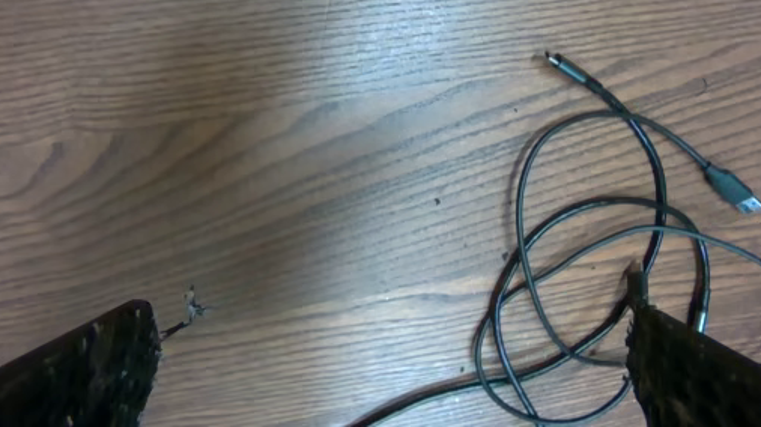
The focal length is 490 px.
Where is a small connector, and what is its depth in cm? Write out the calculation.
Pixel: (727, 185)
Endpoints: (708, 165), (754, 211)
Span in pixels = sqrt((754 - 708)^2 + (211 - 165)^2) = 65 px
Actual span: about 4.4 cm
Distance = focal length * actual span / span in pixels = 490 * 4.4 / 65 = 33.2 cm
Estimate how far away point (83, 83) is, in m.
0.256
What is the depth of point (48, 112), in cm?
25.5
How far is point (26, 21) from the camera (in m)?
0.247
